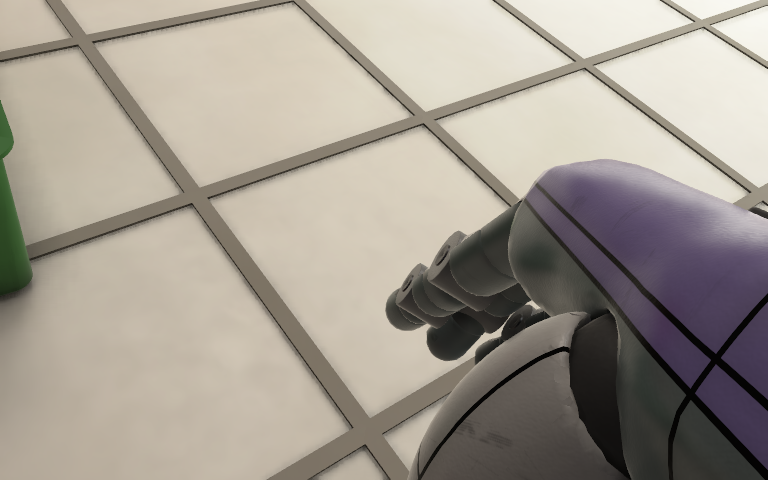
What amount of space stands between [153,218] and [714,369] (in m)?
0.66

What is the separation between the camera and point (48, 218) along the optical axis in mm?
650

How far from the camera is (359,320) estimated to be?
0.63 m

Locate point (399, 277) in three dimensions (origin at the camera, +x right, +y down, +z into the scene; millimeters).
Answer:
(15, 36, 672)

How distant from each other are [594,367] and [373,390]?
20.12 inches

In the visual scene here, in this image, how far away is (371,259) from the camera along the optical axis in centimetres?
68.1

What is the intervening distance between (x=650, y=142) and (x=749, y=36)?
0.42 meters

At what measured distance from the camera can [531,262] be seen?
0.389ft

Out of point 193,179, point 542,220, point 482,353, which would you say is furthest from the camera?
point 193,179

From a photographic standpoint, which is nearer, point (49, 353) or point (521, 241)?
point (521, 241)

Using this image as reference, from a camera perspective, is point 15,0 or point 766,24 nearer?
point 15,0

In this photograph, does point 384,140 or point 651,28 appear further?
point 651,28

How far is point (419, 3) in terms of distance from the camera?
104.0 cm

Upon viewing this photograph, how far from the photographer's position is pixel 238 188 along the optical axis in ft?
2.35

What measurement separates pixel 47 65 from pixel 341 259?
0.43 meters

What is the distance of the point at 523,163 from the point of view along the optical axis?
0.82 metres

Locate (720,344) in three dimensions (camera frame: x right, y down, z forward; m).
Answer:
(0.033, 0.010, 0.068)

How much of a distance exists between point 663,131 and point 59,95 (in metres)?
0.74

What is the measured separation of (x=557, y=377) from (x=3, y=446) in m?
0.53

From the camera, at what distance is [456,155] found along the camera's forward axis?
0.81 m

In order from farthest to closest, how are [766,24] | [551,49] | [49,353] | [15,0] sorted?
1. [766,24]
2. [551,49]
3. [15,0]
4. [49,353]

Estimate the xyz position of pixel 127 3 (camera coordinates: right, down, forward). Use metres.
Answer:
(-0.338, -0.311, 0.912)

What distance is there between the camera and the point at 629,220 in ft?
0.32
